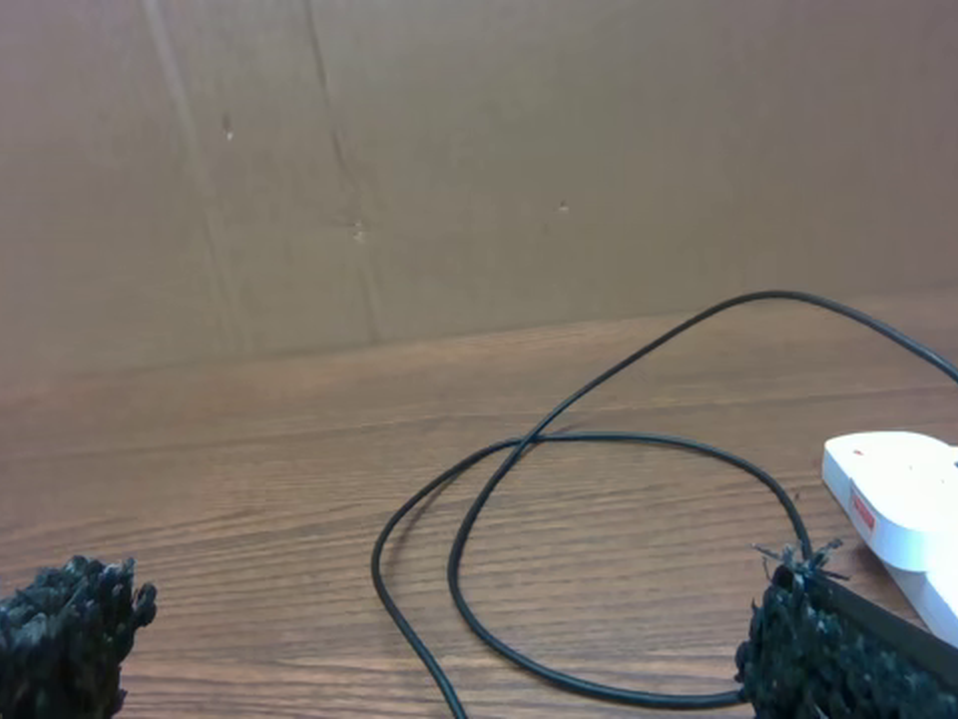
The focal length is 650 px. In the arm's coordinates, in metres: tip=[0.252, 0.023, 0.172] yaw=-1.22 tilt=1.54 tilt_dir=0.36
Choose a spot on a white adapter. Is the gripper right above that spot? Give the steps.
White adapter: pixel (957, 530)
Spot straight below the gripper: below the image
Offset right in the image ~ 0.186 m
Offset up in the image ~ 0.135 m
Image right, in the arm's axes = (cos(yaw), sin(yaw)) = (cos(-1.22), sin(-1.22)) = (0.344, -0.939)
Image up, in the arm's axes = (-sin(yaw), cos(yaw)) = (0.939, 0.344)
Move = offset right * image right + offset up * image up = 0.186 * (0.344, -0.939) + 0.135 * (0.939, 0.344) = (0.191, -0.128) m
Goal = tip + move = (0.252, 0.023) + (0.191, -0.128) = (0.443, -0.105) m
Distance to move = sqrt(0.191**2 + (-0.128)**2) = 0.230 m
Lined up (within 0.02 m)? 0.230 >= 0.02, so no
